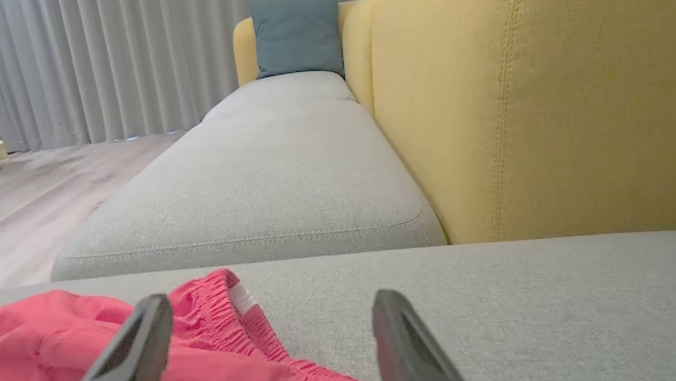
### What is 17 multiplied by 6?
102

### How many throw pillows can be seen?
One

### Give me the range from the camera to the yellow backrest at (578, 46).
That's 543 mm.

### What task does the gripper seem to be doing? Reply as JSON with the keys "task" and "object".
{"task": "picking up clothing from a sofa", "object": "pink garment"}

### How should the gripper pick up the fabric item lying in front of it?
Pinch a raised fold gently and lift slowly

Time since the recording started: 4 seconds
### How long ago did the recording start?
4 seconds

